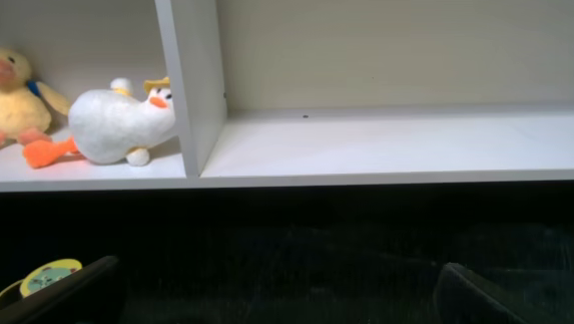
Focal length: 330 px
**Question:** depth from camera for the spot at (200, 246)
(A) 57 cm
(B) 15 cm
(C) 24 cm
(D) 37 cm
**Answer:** D

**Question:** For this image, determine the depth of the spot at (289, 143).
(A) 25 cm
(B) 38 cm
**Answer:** B

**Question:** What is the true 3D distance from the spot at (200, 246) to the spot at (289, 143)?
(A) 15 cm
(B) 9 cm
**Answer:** A

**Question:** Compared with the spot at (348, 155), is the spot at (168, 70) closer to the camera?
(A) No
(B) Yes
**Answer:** B

